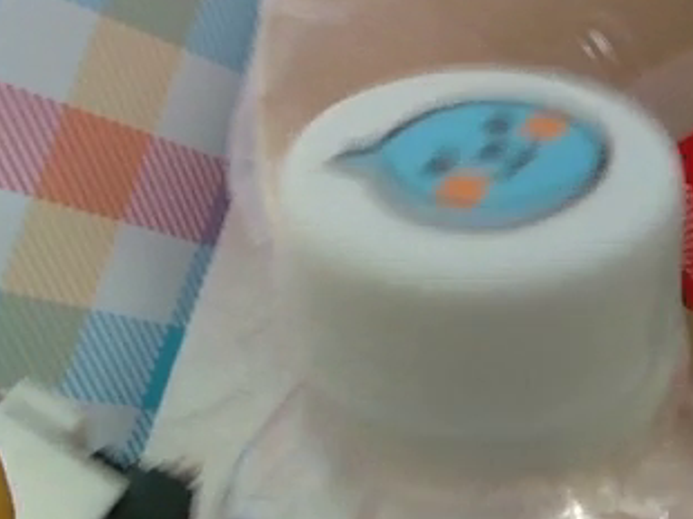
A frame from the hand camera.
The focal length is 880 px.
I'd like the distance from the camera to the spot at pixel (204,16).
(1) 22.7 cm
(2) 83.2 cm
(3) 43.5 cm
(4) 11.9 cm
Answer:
2
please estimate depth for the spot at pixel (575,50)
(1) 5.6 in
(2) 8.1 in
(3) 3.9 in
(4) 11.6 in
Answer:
4
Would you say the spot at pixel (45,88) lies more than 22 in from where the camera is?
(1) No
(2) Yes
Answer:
2
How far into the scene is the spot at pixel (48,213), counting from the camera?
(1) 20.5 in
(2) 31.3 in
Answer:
2
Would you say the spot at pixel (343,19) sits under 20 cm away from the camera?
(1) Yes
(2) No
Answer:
2
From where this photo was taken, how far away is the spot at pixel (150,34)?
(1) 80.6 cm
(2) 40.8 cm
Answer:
1
